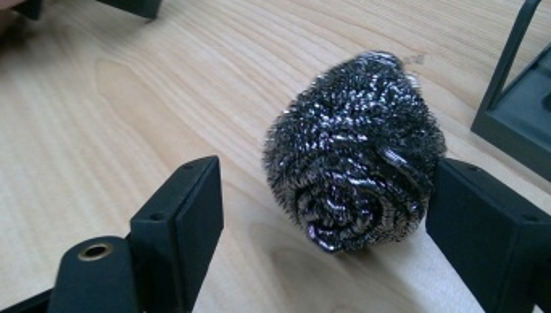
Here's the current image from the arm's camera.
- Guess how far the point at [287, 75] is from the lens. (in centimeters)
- Around 19.0 centimeters
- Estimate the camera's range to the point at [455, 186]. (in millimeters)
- Around 82 millimeters
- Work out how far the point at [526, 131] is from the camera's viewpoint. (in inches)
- Around 5.0 inches
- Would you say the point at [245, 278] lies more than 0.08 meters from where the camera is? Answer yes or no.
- Yes
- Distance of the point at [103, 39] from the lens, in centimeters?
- Around 24.1 centimeters
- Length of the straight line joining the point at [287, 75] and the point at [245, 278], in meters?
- Around 0.110 meters
